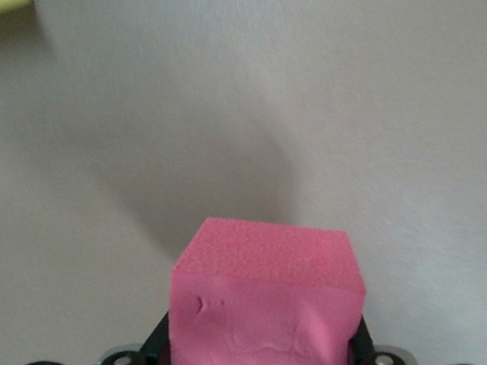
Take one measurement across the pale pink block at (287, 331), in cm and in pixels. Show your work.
Real size ≈ 5.4 cm
Edges: (170, 325), (352, 335)
Apparent size = √((352 − 170)² + (335 − 325)²) = 182 px
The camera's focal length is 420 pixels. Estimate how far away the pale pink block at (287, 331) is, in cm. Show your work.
Distance from the camera = focal length × real size / apparent size = 420 × 5.4 / 182 = 12.5 cm
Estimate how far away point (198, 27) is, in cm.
21.4
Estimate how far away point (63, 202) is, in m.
0.23
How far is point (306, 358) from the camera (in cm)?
12.4
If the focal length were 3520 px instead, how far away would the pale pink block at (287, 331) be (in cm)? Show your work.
Distance from the camera = focal length × real size / apparent size = 3520 × 5.4 / 182 = 104.4 cm
